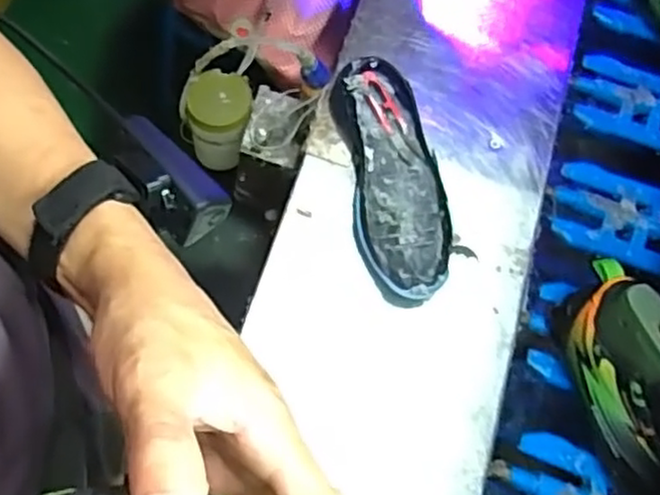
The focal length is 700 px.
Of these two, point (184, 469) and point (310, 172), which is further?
point (310, 172)

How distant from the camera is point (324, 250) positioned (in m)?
0.715

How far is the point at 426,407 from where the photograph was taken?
2.292 ft

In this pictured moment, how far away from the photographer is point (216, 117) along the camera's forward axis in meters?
0.751

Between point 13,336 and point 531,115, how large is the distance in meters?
0.601

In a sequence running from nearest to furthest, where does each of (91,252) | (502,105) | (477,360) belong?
(91,252) → (477,360) → (502,105)

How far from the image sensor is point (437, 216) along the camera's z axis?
71.4 cm

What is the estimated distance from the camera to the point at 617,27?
87.5 cm

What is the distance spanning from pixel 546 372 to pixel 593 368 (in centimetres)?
6.5

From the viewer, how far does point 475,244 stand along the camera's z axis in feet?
2.368

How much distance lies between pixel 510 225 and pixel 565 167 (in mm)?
117

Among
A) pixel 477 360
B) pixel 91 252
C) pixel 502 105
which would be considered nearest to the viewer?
pixel 91 252

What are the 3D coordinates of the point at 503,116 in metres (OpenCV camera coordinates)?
(0.181, -0.144, 0.772)

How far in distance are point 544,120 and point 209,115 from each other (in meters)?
0.356

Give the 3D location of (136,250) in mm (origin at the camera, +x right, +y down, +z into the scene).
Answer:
(-85, 1, 301)

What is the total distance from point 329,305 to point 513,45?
1.148ft

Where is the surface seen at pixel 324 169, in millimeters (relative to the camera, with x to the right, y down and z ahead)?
(-8, -82, 715)

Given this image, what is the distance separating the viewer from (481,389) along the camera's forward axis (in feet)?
2.286

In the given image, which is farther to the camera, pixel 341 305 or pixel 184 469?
pixel 341 305

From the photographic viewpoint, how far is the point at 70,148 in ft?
1.086

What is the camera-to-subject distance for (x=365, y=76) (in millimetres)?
702

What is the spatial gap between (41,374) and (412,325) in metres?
0.426
